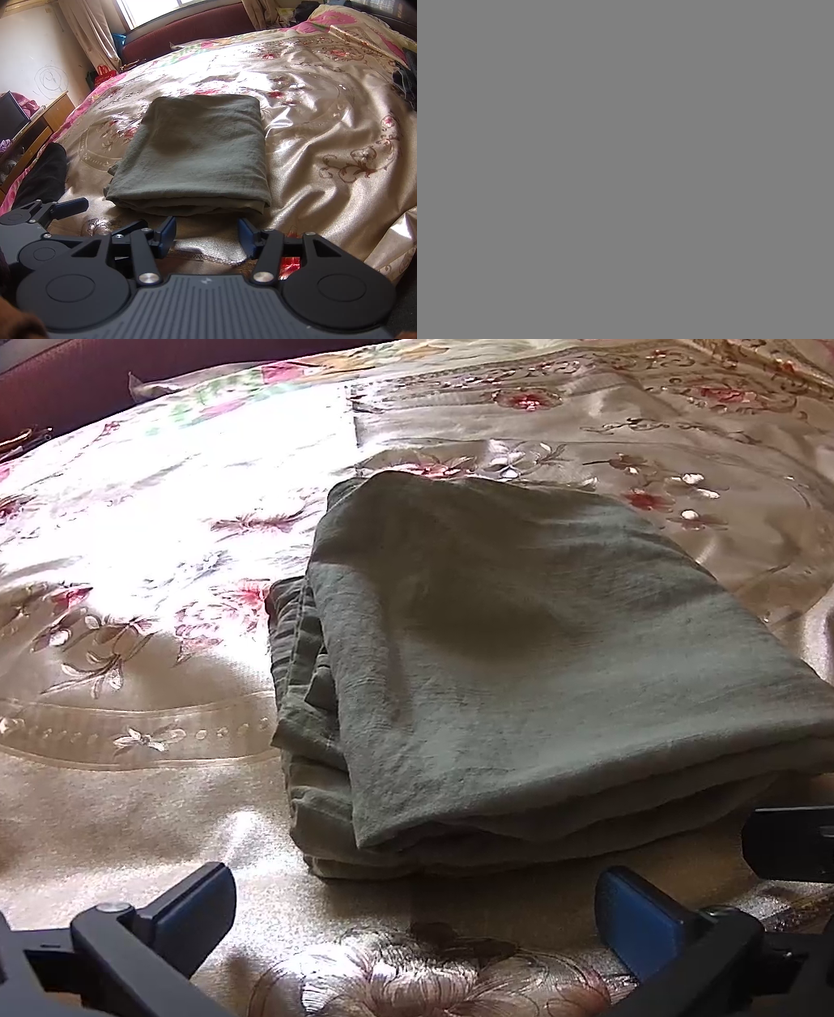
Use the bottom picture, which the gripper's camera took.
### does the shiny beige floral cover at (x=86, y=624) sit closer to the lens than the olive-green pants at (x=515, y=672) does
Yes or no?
no

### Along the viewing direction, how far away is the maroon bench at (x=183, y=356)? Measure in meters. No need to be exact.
1.80 meters

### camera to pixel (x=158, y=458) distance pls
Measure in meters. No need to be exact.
0.67 meters

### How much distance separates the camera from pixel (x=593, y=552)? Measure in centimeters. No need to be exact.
27 centimeters

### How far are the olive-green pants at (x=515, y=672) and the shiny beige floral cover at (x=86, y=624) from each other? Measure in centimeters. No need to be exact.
27 centimeters

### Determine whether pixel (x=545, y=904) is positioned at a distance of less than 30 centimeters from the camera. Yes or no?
yes

